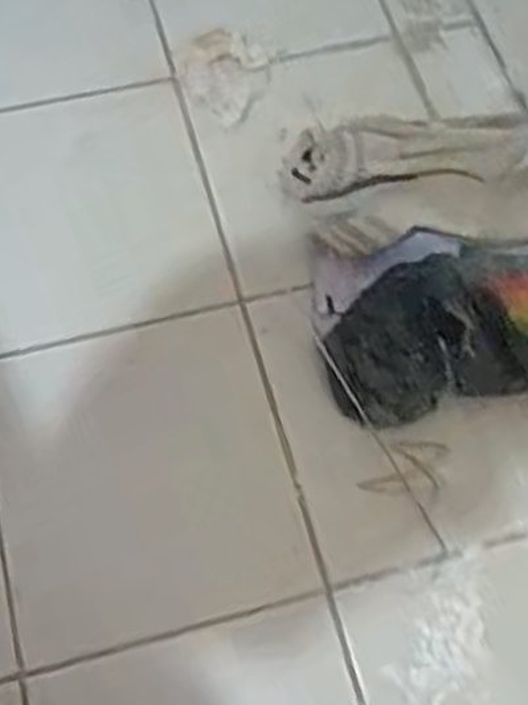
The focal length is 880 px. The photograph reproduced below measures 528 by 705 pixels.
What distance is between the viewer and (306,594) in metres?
0.622

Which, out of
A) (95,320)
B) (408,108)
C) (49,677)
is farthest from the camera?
(408,108)

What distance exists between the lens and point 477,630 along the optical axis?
63.6cm

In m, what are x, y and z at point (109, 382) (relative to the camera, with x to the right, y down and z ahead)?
(-0.112, 0.021, 0.646)

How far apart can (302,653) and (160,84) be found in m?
0.423

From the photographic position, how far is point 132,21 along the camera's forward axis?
0.728 meters

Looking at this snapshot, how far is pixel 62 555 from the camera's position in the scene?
62.1 centimetres

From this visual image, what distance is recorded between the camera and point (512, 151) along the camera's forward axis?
71.5 centimetres

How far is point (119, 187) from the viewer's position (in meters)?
0.666

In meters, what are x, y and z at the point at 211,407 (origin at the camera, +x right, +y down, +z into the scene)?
(-0.039, 0.038, 0.653)

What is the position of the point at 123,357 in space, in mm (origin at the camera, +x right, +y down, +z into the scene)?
(-103, 3, 649)

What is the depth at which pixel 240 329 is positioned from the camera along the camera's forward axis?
663mm

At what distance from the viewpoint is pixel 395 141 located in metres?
0.690

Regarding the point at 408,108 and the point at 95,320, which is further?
the point at 408,108

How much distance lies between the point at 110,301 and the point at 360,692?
29.9 centimetres

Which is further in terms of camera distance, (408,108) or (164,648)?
(408,108)

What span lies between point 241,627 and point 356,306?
228mm

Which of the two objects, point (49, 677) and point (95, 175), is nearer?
point (49, 677)

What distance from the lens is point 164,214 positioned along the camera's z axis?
66.9cm

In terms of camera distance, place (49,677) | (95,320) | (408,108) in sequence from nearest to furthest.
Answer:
(49,677)
(95,320)
(408,108)

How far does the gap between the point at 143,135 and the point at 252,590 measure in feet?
1.098

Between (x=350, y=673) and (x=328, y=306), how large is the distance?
0.777 feet

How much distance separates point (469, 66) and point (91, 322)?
39.0 centimetres
